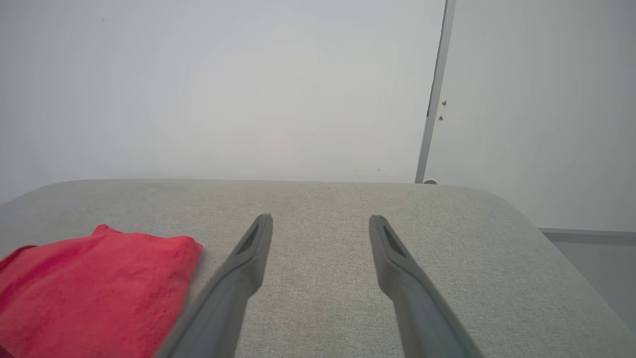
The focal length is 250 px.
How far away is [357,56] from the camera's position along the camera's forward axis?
0.561m

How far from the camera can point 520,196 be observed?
71.8 cm

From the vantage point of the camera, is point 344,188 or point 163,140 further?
point 163,140

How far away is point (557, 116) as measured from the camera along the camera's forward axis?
2.004 feet

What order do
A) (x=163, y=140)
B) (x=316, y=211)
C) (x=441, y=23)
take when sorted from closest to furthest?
(x=316, y=211) → (x=441, y=23) → (x=163, y=140)

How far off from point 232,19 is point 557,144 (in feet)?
2.941

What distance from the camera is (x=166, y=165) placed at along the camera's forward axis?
28.97 inches

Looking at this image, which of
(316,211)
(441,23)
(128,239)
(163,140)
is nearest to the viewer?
(128,239)

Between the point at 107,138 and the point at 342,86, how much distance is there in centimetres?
70.8

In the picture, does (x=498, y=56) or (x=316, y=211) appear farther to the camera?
(x=498, y=56)

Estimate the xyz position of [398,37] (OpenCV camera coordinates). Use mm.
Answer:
(182, -313, 538)

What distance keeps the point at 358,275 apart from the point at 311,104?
45.2 centimetres

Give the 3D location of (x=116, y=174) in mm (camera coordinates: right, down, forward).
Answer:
(-644, -11, 767)

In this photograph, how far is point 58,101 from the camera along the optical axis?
67.5cm

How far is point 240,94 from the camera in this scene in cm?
62.3

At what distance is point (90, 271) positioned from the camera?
0.742 feet

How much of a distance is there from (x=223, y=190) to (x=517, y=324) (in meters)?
0.462

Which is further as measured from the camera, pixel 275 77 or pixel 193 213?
pixel 275 77

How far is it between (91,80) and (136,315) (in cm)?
73.7

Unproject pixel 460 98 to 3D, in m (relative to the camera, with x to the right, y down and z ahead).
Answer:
(0.370, -0.206, 0.621)

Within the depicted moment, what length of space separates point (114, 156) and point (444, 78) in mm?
974

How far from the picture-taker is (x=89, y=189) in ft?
1.726

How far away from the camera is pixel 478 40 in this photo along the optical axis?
0.558 metres
